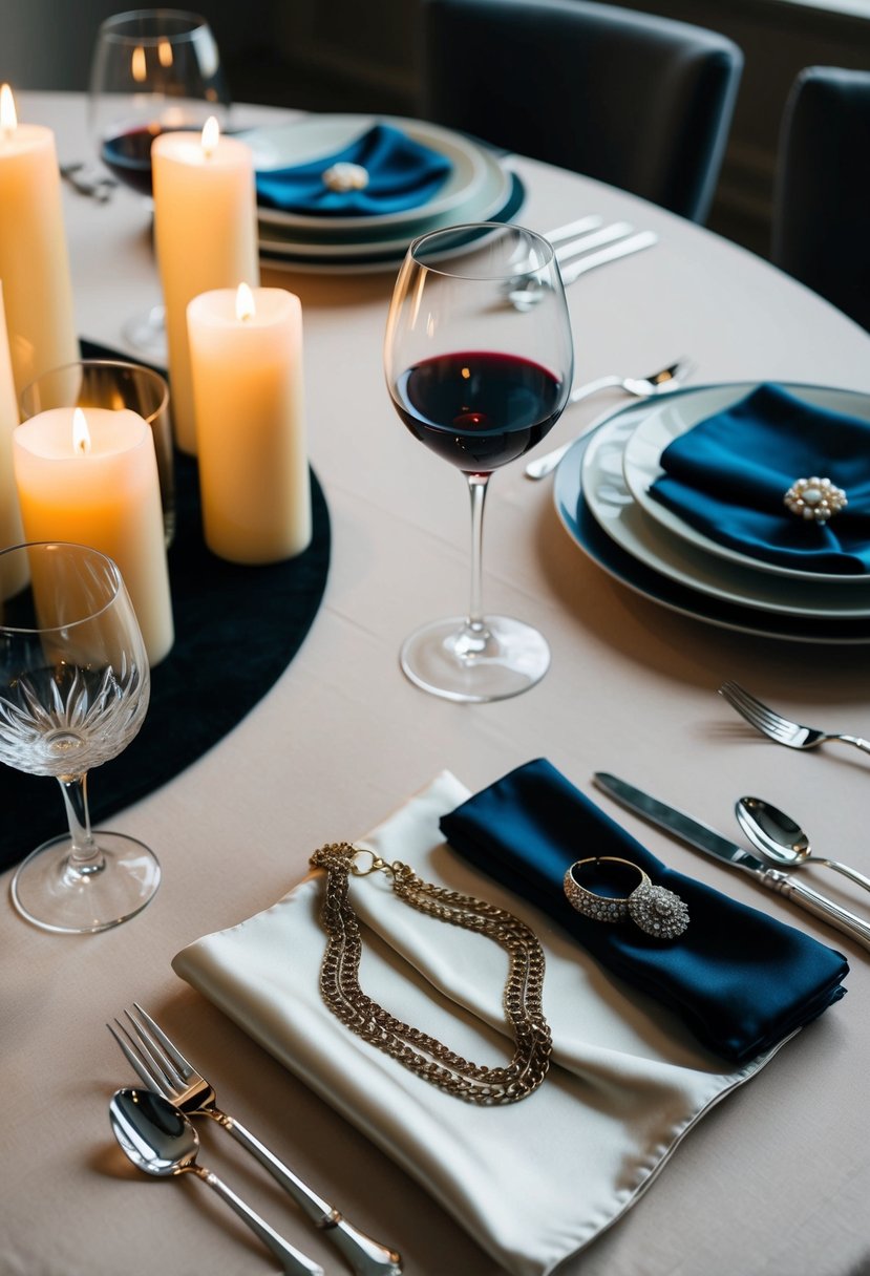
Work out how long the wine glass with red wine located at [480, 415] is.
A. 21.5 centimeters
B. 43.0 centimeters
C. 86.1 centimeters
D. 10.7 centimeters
A. 21.5 centimeters
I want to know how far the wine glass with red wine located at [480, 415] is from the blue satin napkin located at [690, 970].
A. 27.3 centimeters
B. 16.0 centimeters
A. 27.3 centimeters
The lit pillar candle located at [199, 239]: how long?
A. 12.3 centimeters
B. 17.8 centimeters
B. 17.8 centimeters
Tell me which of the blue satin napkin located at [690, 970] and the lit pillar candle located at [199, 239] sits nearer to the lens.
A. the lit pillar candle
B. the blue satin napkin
B. the blue satin napkin
